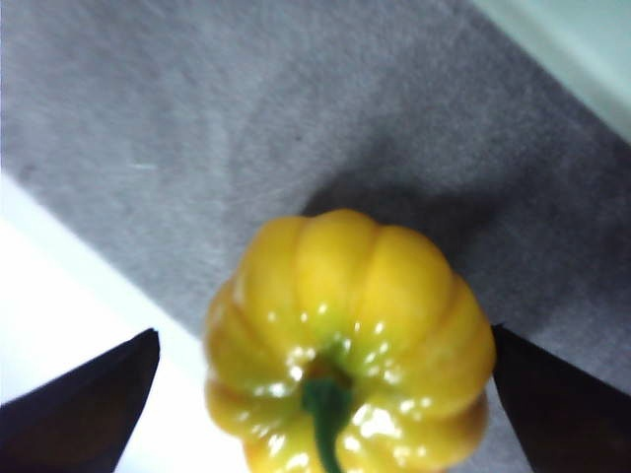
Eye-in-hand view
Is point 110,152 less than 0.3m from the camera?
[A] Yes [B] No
A
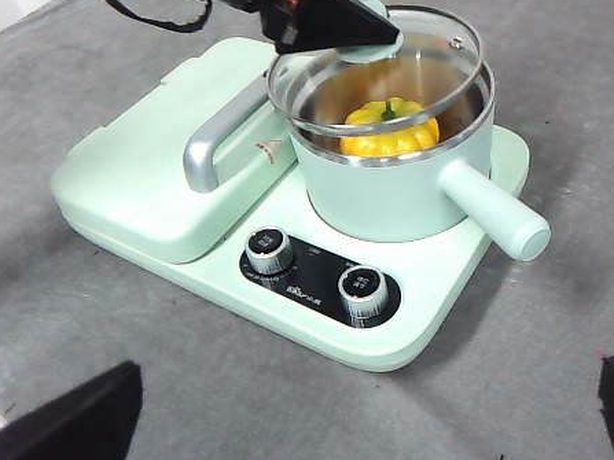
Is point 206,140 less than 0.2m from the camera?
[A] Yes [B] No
B
